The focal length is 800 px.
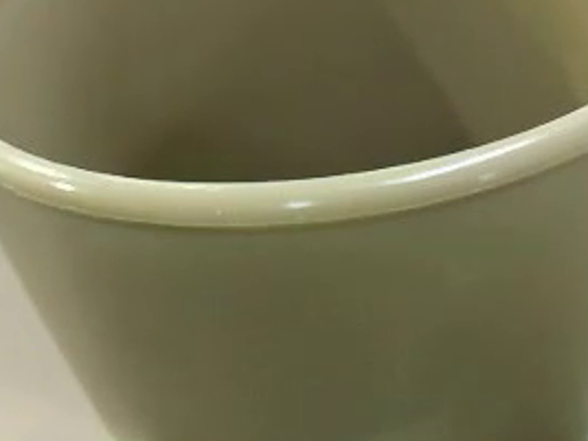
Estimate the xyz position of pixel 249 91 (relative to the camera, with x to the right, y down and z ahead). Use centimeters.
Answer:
(-0.7, -1.9, 12.0)

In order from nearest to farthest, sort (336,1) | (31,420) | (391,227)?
(391,227) < (336,1) < (31,420)

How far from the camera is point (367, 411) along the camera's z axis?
0.071m

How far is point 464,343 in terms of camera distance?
0.067 meters

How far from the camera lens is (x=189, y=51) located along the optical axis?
0.368 feet

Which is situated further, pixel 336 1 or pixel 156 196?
pixel 336 1

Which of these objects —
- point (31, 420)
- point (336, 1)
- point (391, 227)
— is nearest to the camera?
point (391, 227)

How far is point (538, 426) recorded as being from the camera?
80 mm

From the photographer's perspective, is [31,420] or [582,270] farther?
[31,420]

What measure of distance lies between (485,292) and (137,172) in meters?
0.064

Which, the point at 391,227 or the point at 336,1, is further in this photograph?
the point at 336,1

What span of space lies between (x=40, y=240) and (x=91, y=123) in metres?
0.043

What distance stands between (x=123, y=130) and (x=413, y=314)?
0.199ft

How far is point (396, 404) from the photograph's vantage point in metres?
0.070

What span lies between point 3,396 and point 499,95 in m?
0.189

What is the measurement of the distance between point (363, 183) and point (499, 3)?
0.201 ft

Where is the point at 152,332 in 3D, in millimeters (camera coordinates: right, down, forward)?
(-12, 10, 67)

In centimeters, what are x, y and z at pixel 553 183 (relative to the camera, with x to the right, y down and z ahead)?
(2.0, -0.3, 6.0)

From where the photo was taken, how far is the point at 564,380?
0.254 ft

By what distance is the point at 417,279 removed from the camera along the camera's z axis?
0.062 metres

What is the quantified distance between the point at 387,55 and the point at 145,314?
0.224 ft

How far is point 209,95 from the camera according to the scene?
117 mm

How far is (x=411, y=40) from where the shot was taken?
0.117 m
